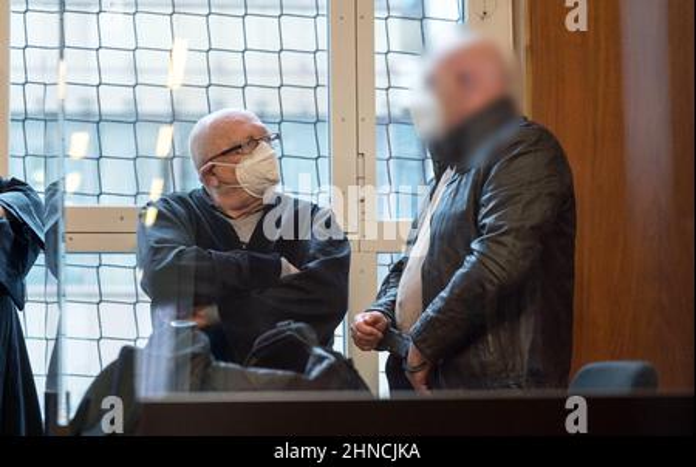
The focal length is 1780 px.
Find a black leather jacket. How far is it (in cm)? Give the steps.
Location: (495, 259)
Opposite edges: (483, 388), (511, 104)
Size in pixels = sqrt((511 - 483)^2 + (388 - 104)^2) = 285 px
Real size: about 63.3 cm
Distance = focal length * real size / size in pixels = 1780 * 63.3 / 285 = 395.3 cm
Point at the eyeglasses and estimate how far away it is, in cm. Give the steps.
Location: (248, 146)
Opposite edges: (209, 160), (279, 135)
Size in pixels = sqrt((279 - 209)^2 + (160 - 135)^2) = 74 px
Real size: about 17.3 cm
Distance = focal length * real size / size in pixels = 1780 * 17.3 / 74 = 416.1 cm
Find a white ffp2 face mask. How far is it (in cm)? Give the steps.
Location: (255, 170)
Opposite edges: (221, 186), (277, 160)
Size in pixels = sqrt((277 - 221)^2 + (186 - 160)^2) = 62 px
Real size: about 14.3 cm
Distance = focal length * real size / size in pixels = 1780 * 14.3 / 62 = 410.5 cm
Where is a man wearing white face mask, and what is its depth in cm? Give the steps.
Location: (237, 243)
Opposite edges: (197, 126), (271, 327)
Size in pixels = sqrt((271 - 197)^2 + (327 - 126)^2) = 214 px
Real size: about 48.6 cm
Distance = focal length * real size / size in pixels = 1780 * 48.6 / 214 = 404.2 cm
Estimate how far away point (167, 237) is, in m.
4.049
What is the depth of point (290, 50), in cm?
422.3
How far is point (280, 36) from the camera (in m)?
4.228
